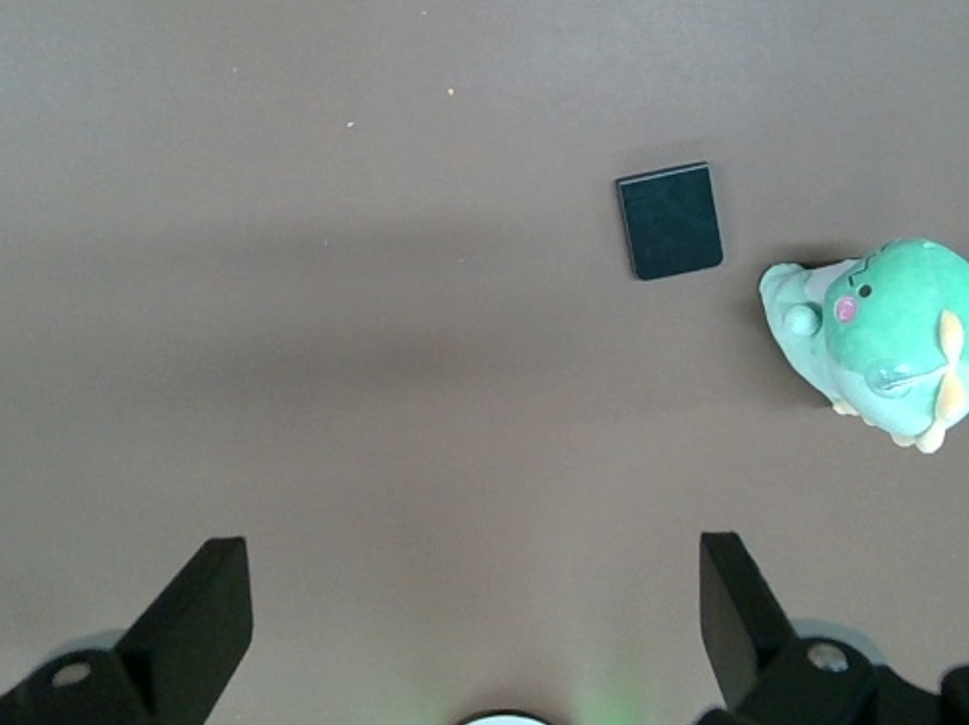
The along-axis distance from the fingertips to the plush toy works out to 29 centimeters.
In the photo, the plush toy is found to the right of the gripper.
